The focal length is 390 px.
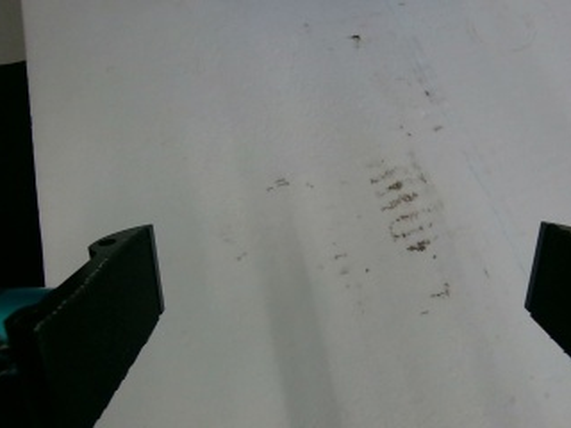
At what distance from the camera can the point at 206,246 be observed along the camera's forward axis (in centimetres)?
25.9

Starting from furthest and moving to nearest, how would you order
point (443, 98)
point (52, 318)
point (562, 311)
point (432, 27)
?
point (432, 27)
point (443, 98)
point (562, 311)
point (52, 318)

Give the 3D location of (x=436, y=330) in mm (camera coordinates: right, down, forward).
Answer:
(95, 74, 241)

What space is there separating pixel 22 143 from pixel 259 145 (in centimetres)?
22.5

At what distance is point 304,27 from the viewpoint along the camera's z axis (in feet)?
1.06

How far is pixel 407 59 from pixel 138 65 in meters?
0.21

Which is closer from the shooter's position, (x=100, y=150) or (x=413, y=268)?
(x=413, y=268)

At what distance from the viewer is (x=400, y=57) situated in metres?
0.31

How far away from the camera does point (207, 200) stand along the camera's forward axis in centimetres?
27.0

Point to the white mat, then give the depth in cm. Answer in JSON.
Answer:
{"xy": [281, 179], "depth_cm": 27.6}

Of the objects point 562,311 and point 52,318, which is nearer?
point 52,318

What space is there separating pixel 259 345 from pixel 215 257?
0.206ft

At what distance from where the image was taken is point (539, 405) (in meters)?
0.23

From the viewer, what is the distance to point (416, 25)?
1.061 feet

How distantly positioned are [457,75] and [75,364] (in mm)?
327

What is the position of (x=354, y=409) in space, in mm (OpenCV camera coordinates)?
(41, 115, 226)

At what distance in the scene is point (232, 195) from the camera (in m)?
0.27

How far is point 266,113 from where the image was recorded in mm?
294
